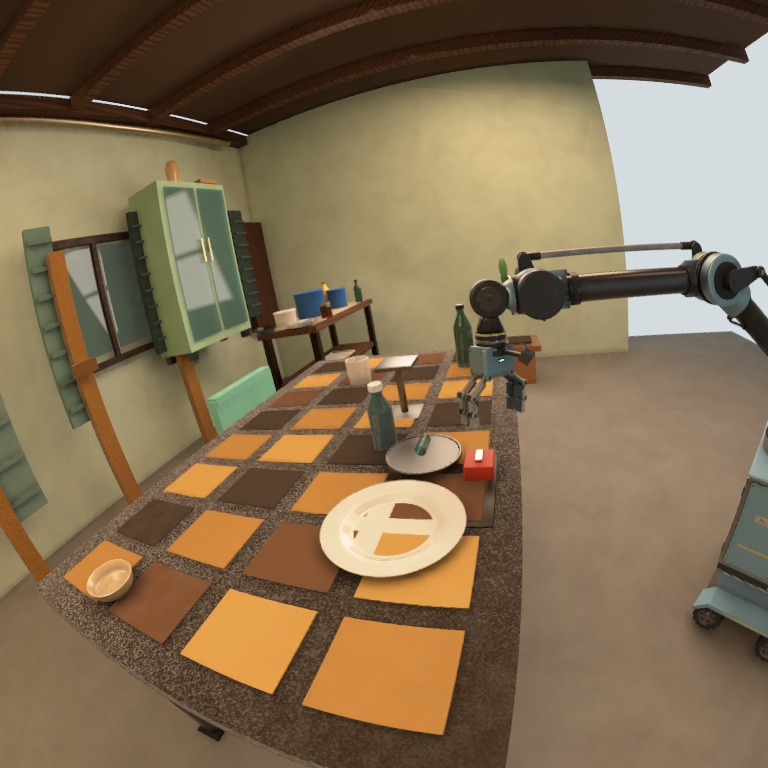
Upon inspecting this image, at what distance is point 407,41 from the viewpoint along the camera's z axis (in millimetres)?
2233

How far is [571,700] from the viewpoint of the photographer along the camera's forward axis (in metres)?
0.742

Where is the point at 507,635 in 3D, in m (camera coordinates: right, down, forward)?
(0.156, 0.318, 0.387)

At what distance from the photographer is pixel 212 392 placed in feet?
11.296

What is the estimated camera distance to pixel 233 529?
0.687 m

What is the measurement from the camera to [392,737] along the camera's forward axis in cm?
28.1

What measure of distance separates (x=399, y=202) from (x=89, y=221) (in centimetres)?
287.8

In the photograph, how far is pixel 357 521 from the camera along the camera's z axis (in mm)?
667

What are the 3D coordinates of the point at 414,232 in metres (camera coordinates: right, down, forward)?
(0.310, -1.537, 3.619)

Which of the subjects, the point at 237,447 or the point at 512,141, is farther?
the point at 512,141

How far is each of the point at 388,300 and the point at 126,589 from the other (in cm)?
371.9

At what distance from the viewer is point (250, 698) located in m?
0.338

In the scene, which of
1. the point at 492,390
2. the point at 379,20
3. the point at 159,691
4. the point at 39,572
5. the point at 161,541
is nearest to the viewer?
the point at 159,691

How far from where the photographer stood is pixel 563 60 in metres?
2.494

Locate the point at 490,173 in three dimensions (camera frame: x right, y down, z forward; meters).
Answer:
(1.036, -2.047, 3.184)

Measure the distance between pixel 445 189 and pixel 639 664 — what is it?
12.590 ft

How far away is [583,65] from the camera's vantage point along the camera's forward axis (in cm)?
243.1

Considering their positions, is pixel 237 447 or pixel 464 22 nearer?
pixel 237 447

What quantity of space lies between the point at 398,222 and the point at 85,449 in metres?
3.470

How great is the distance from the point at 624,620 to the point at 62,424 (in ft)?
10.575

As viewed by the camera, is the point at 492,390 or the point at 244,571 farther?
the point at 492,390

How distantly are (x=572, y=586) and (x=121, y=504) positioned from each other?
9.386 ft

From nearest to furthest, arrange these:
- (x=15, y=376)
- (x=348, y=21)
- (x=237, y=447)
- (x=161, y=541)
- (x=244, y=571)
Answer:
(x=244, y=571) → (x=161, y=541) → (x=237, y=447) → (x=15, y=376) → (x=348, y=21)
